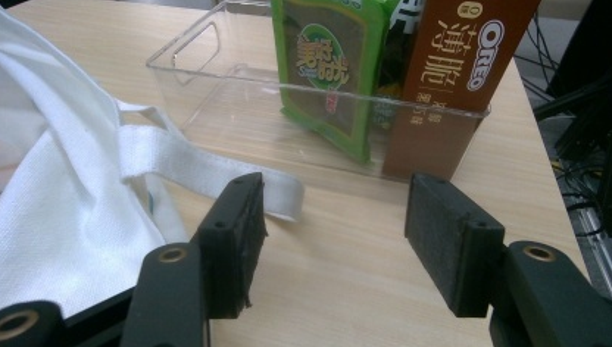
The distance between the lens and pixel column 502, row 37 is 17.2 cm.
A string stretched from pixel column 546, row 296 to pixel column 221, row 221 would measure 6.4 cm.
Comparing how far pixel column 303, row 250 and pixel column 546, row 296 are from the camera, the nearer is pixel column 546, row 296.
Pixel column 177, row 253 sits 6.7 cm from the camera.
